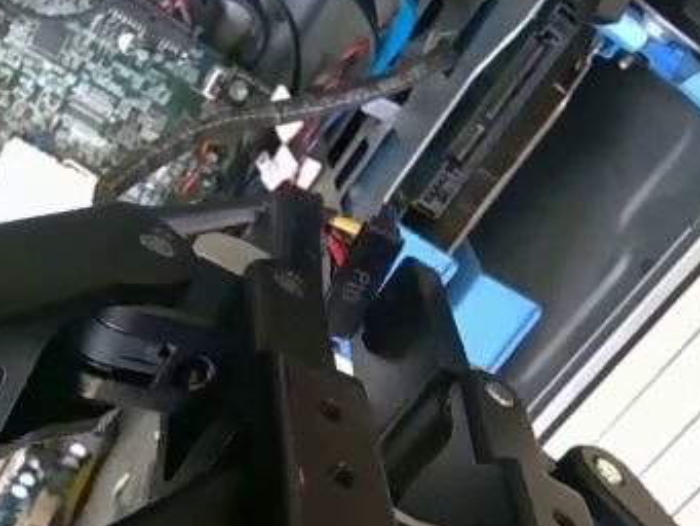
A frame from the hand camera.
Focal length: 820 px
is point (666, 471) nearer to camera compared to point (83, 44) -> nope
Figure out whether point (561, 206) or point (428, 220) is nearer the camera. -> point (428, 220)
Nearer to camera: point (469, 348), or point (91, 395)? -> point (91, 395)
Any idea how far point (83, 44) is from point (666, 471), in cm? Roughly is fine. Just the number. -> 37
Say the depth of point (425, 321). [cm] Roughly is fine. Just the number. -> 14
